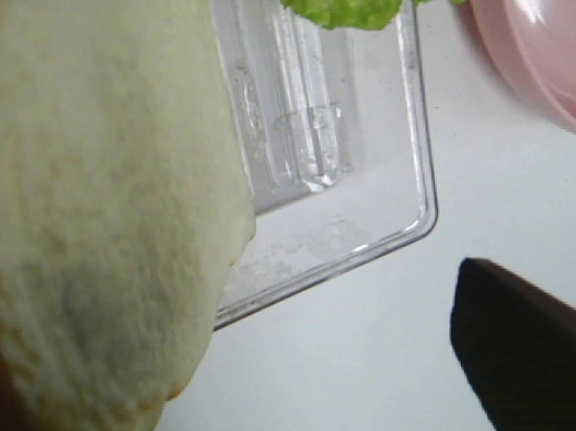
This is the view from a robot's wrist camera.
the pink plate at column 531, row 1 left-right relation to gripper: Right.
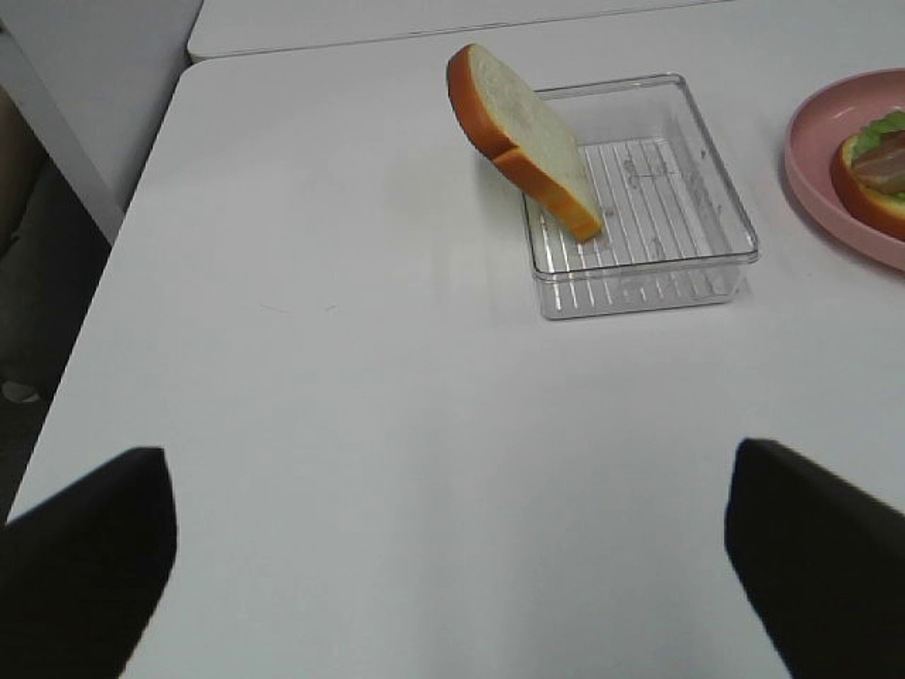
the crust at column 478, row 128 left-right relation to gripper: Right.
